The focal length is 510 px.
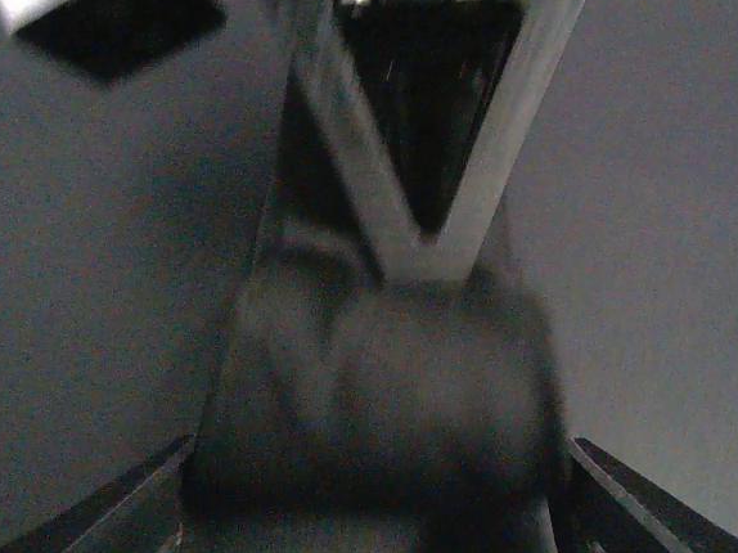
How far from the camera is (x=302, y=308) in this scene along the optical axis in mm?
125

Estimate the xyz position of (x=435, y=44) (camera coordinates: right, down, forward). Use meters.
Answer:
(0.014, -0.048, 0.105)

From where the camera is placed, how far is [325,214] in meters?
0.14

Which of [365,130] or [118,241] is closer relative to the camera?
[365,130]

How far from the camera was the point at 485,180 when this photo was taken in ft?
0.35

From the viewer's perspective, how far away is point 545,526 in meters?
0.08

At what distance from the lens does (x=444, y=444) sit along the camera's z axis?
0.355 ft

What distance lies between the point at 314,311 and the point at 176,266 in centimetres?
4.0

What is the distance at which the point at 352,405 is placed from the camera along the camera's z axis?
4.41 inches

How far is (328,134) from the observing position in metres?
0.10

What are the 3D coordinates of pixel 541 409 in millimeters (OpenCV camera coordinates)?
(40, 31, 115)

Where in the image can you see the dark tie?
[405, 391]

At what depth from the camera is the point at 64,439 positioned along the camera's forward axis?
10.5 centimetres

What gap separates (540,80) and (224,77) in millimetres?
128

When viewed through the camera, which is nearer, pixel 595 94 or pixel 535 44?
pixel 535 44

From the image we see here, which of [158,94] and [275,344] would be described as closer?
[275,344]

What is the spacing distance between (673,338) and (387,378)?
77 mm

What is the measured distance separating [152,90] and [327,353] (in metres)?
0.12
